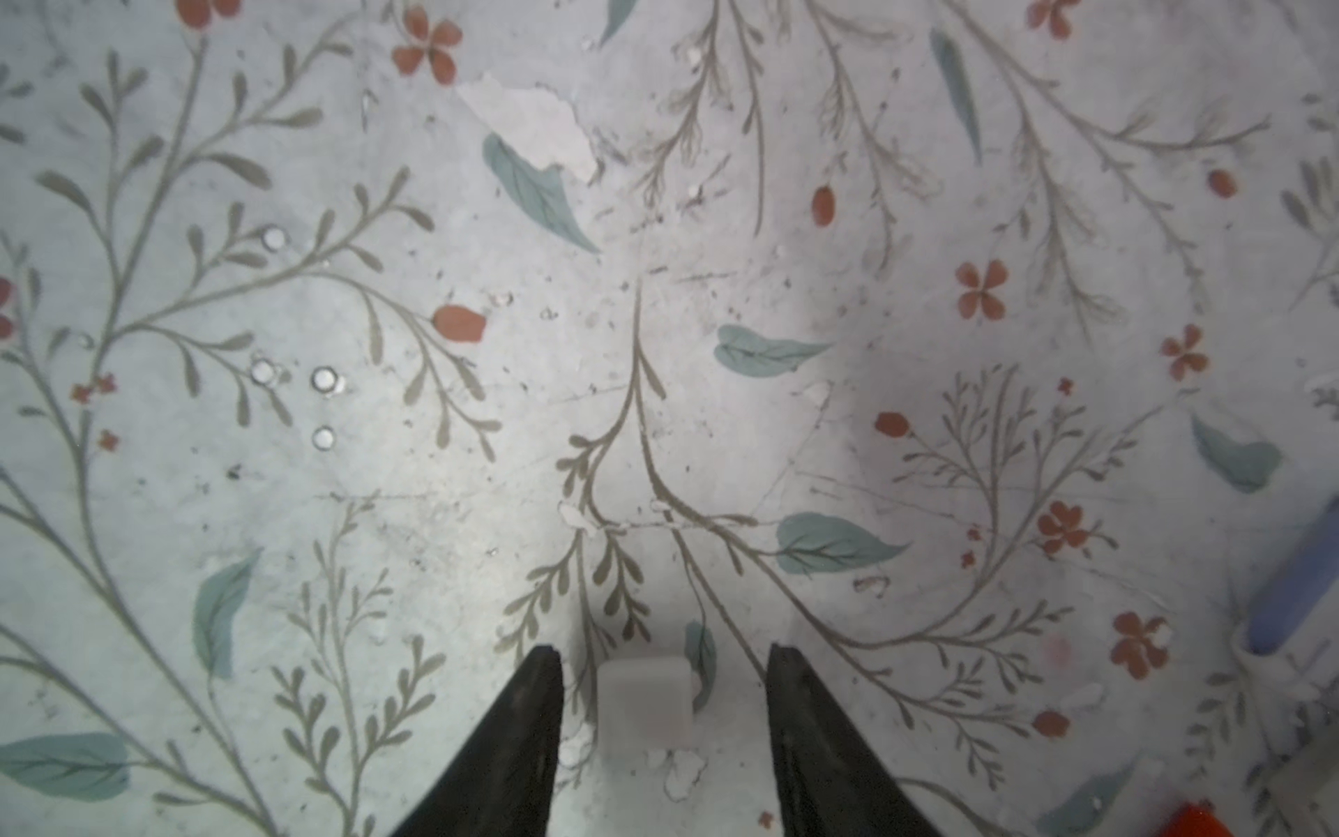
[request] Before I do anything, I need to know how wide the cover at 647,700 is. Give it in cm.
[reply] Roughly 2.2 centimeters.
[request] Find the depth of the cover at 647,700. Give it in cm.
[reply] Roughly 10.9 centimeters.
